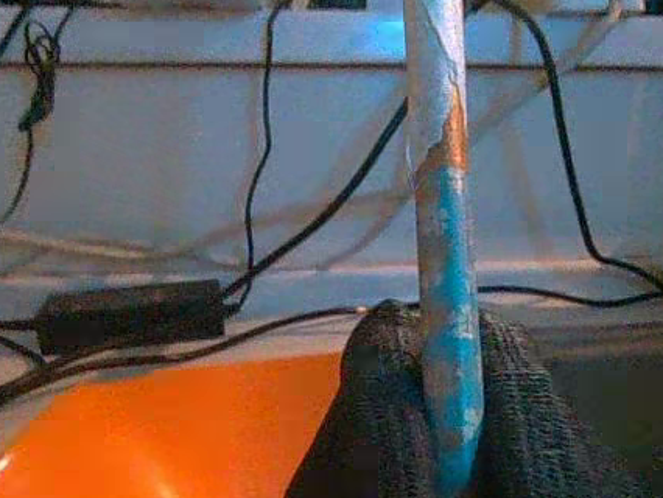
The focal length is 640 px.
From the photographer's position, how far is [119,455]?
0.262m

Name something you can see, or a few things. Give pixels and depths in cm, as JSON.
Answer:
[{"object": "white stick", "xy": [438, 234], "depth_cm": 8.0}]

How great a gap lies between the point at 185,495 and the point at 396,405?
231 millimetres

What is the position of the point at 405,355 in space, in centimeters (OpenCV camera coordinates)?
(1.0, 1.4, 8.1)

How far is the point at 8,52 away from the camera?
0.451 metres

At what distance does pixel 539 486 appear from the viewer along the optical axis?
2.26 inches

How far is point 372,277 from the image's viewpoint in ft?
1.725

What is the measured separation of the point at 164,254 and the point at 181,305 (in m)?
0.058

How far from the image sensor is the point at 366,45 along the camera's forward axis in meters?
0.461

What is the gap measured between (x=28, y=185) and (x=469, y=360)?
48.5 centimetres

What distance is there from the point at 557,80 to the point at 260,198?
24.4cm

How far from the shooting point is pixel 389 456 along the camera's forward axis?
6.2 cm

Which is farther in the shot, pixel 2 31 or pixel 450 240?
pixel 2 31

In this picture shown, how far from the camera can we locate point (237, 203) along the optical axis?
0.504 metres

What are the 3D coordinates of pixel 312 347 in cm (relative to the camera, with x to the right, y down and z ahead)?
(-1.4, 7.2, 45.8)

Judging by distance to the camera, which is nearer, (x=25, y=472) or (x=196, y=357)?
(x=25, y=472)

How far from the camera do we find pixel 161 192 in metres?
0.499

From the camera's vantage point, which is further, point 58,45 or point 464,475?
point 58,45
